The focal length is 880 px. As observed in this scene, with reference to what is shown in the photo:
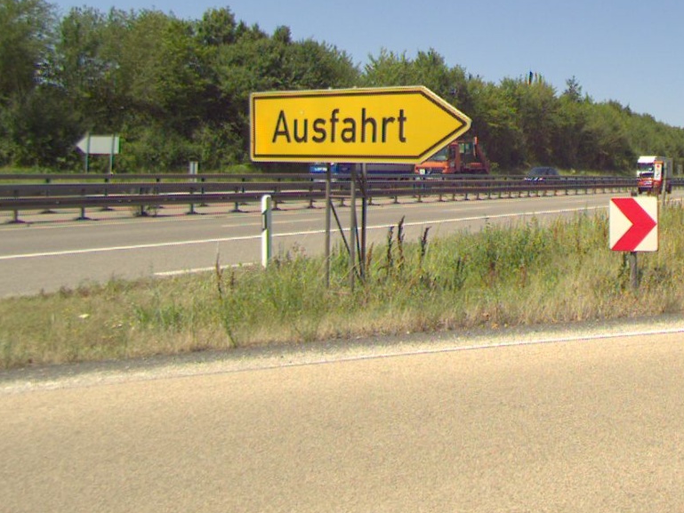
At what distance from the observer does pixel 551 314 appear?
7235mm

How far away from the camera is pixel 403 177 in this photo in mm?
39277

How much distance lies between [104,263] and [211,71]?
61.8m

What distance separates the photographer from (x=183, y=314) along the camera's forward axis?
9124 millimetres

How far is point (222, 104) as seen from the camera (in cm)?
7455

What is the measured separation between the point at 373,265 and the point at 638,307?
5.32 m

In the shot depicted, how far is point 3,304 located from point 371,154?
3.83 metres

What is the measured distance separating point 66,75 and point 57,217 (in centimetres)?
4771

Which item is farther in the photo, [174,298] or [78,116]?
[78,116]

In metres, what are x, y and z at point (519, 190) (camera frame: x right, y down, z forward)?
(10.18, -3.56, 49.28)

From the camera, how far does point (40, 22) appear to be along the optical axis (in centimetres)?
6976

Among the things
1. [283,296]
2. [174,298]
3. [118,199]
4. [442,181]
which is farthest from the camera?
[442,181]

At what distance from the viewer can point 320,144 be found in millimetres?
9588

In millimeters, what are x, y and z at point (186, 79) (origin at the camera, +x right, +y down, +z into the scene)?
(-11933, -13446, 70565)

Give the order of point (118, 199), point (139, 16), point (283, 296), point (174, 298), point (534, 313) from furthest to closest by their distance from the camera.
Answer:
point (139, 16) > point (118, 199) > point (174, 298) > point (283, 296) > point (534, 313)

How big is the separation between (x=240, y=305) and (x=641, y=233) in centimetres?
410

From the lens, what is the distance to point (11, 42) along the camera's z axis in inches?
2519

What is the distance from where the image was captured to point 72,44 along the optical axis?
66.6m

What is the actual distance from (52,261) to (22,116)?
57.5 m

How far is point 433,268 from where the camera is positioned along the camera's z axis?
37.4ft

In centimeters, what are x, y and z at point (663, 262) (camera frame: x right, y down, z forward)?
(373, 9, 981)

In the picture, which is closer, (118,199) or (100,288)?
(100,288)
